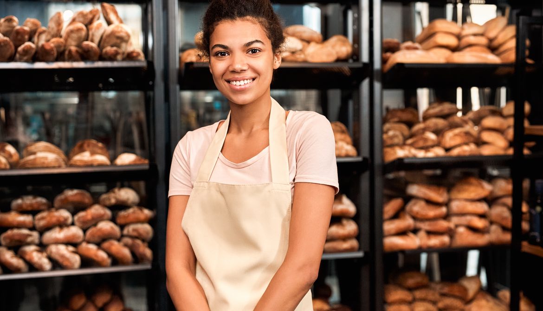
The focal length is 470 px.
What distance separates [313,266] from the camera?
40.3 inches

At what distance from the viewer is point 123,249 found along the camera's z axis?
210 cm

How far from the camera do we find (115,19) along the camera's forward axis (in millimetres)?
2133

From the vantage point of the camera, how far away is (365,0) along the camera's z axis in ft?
7.34

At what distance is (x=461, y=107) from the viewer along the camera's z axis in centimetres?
264

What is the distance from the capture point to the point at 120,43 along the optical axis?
2059 millimetres

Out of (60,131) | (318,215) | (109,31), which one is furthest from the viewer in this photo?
(60,131)

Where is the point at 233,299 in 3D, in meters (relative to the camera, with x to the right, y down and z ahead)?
(-0.09, 0.34, 1.10)

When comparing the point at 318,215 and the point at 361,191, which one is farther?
the point at 361,191

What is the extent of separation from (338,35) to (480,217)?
3.85 feet

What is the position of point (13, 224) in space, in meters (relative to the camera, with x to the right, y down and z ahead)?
(-1.13, 0.30, 2.07)

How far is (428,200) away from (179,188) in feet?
5.16

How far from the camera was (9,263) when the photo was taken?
2.00 m

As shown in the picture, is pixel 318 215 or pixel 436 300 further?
pixel 436 300

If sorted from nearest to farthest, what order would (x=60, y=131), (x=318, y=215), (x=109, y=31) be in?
1. (x=318, y=215)
2. (x=109, y=31)
3. (x=60, y=131)

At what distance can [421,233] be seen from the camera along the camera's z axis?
7.64ft

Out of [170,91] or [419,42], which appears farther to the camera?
[419,42]

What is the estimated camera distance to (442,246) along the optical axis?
2303 millimetres

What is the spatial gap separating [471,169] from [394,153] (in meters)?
0.60

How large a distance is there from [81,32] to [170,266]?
1.30 meters

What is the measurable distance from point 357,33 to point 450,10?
73 centimetres

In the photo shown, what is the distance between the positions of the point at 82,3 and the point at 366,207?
174 cm

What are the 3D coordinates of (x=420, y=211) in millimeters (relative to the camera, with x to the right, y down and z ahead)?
(739, 280, 2346)
